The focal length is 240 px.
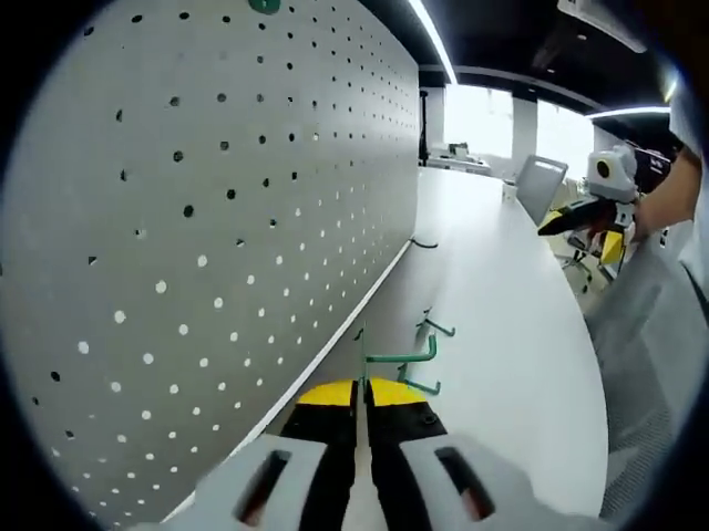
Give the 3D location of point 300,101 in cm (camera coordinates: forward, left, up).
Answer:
(12.3, 3.7, 11.2)

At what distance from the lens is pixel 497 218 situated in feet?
2.060

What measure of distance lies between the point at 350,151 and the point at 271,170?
3.78 inches

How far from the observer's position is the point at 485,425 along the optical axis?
15.2 centimetres

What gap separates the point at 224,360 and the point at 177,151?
0.118 m

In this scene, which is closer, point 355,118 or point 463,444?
point 463,444

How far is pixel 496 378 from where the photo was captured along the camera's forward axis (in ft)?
0.635

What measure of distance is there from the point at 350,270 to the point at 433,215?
46.9 centimetres

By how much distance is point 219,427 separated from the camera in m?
0.116

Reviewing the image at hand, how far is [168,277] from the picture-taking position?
0.267 ft

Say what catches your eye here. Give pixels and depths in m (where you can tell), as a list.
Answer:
- white pegboard [222, 220]: 0.103 m
- black hook [422, 246]: 0.457 m
- green hook [401, 358]

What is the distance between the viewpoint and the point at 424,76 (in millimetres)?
3802

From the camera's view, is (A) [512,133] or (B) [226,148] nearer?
(B) [226,148]

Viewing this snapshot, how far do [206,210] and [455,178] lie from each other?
1.463 metres

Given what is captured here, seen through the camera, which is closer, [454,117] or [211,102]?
[211,102]

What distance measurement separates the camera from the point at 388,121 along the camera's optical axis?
0.248m

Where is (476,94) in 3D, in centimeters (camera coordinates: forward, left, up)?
(365.0, -270.2, 396.8)

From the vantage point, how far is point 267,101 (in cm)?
10.1
